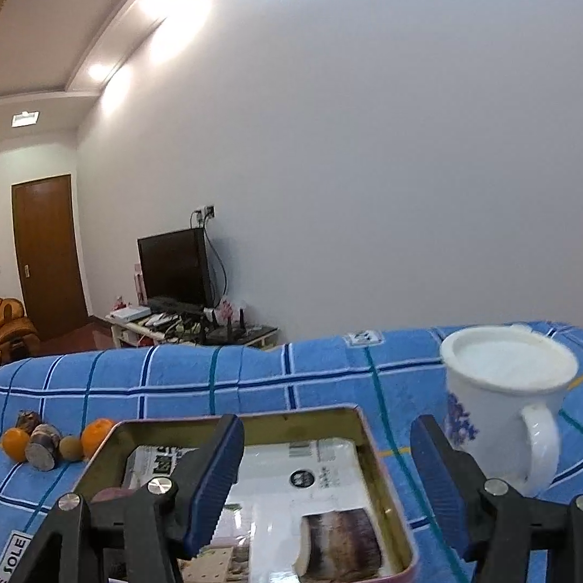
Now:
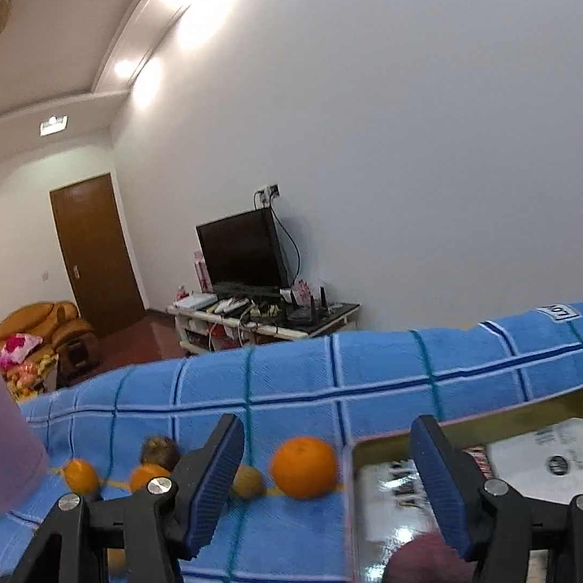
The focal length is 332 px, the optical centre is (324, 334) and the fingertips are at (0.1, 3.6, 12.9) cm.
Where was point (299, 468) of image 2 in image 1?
[94, 438]
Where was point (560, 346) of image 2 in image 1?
[344, 369]
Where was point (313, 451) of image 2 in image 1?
[105, 427]
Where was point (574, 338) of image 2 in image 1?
[365, 362]
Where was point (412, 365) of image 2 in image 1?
[200, 374]
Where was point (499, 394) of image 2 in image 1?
[267, 406]
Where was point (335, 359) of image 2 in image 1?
[148, 364]
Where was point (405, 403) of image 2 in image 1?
[189, 404]
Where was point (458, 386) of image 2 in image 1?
[232, 395]
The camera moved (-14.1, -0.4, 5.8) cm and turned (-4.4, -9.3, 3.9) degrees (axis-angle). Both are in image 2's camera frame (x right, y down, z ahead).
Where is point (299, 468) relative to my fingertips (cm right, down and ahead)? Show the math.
Match in image 1: (94, 438)
Lens distortion: too large to triangulate
Depth by eye ≈ 21.1 cm
Right of the camera ≈ -1.7 cm
Down from the camera ≈ 9.0 cm
Offset = (right, down, depth) - fingertips = (-1.7, 9.0, 21.1) - (0.1, 3.6, 12.9) = (-1.8, 5.4, 8.2) cm
Between the fingers? no
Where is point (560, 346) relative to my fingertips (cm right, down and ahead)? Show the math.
Match in image 1: (344, 369)
Lens distortion: too large to triangulate
Depth by eye ≈ 24.0 cm
Right of the camera ≈ 20.9 cm
Down from the camera ≈ 1.1 cm
Offset = (right, down, depth) - fingertips = (20.9, 1.1, 24.0) - (0.1, 3.6, 12.9) = (20.8, -2.5, 11.1) cm
Between the fingers? no
